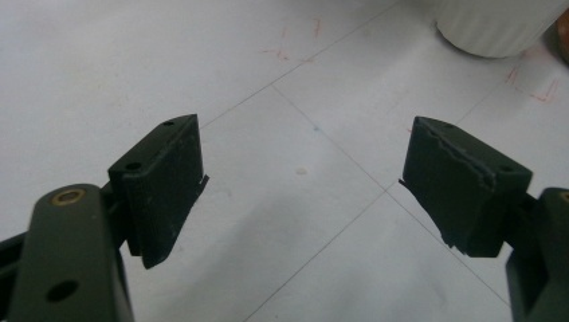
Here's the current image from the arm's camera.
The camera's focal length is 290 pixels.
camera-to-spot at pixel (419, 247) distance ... 13 cm
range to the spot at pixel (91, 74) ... 18 cm
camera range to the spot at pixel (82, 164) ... 15 cm
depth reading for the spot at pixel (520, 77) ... 18 cm
